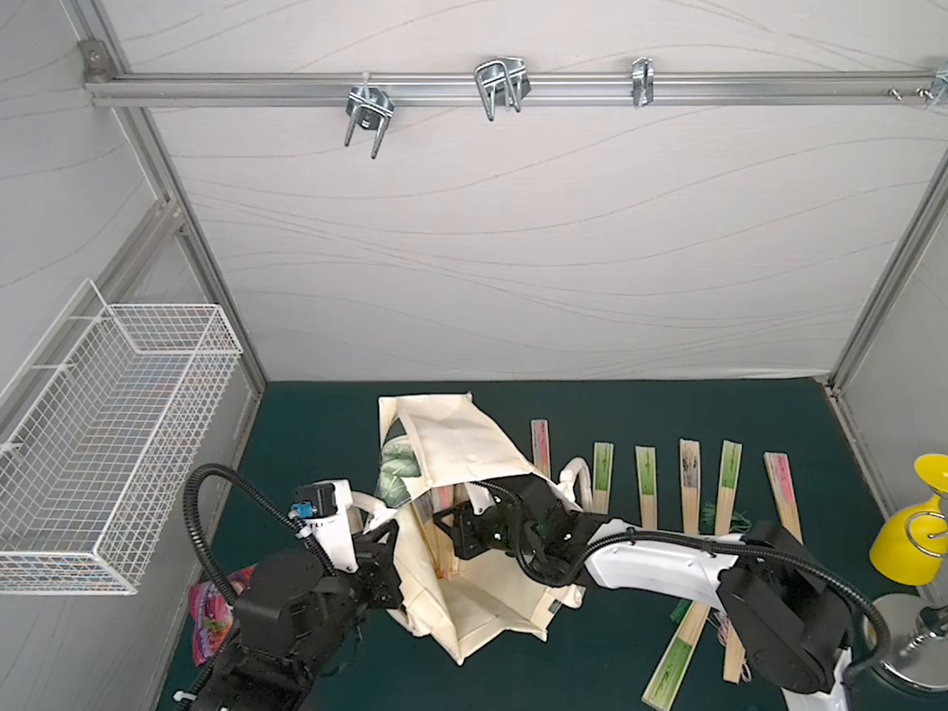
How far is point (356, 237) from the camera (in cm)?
101.3
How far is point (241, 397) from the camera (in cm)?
122.6
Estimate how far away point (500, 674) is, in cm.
87.0
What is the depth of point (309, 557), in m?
0.527
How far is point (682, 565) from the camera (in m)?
0.579
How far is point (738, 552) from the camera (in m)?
0.555
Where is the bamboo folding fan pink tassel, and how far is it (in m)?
(688, 451), 1.125 m
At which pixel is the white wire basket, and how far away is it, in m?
(82, 477), 0.700 m
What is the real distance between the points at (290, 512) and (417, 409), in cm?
32.4
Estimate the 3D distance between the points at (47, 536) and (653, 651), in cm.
76.0
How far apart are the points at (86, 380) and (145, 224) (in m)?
0.292
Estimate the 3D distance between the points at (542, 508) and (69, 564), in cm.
46.3
